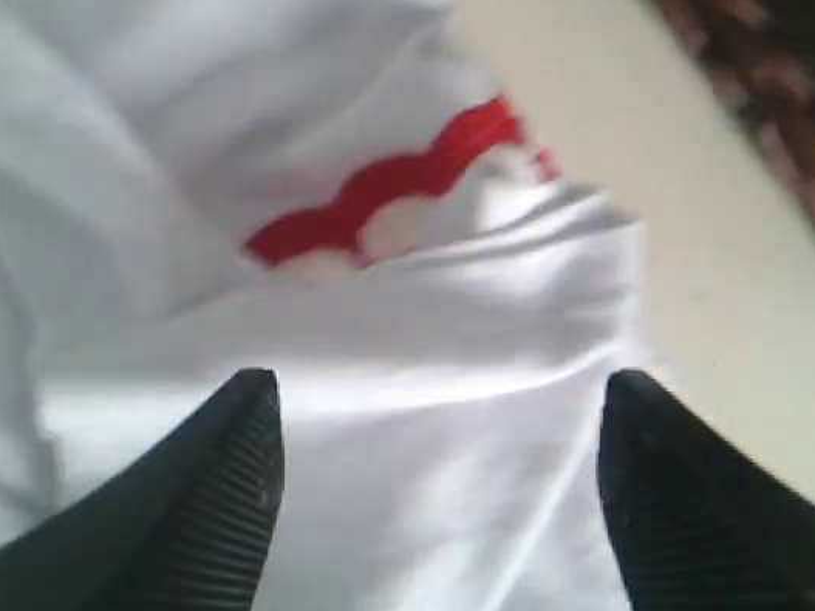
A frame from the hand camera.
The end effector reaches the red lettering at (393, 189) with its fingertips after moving 1.3 cm left, 0.5 cm up and 10.4 cm forward.
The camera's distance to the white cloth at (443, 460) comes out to 21.6 cm.
